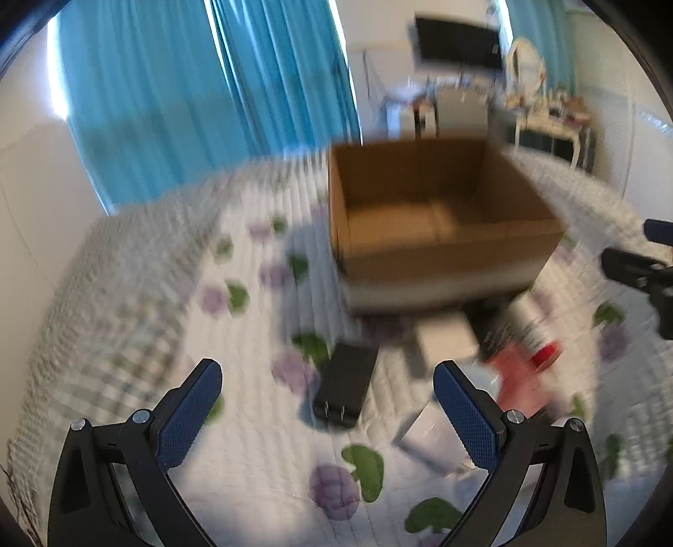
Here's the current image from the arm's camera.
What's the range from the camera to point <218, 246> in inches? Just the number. 13.0
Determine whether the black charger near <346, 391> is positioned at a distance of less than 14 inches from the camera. yep
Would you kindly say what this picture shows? It shows an open cardboard box and several small items on a bed with a floral cover, with gripper fingers in the foreground.
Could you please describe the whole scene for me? A bed with a white floral cover and a grey checked cloth holds an open cardboard box, a black plug-in charger and a cluster of small items. Two dark gripper fingers with blue pads reach in from the bottom of the view. Behind the bed are bright curtains, a dark wall-mounted screen and a white table with a mirror.
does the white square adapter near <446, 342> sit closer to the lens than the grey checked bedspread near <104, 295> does yep
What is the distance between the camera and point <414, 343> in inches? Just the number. 9.2
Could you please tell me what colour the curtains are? Blue-turquoise
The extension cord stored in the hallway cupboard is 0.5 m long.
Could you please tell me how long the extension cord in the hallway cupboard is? 0.5 m
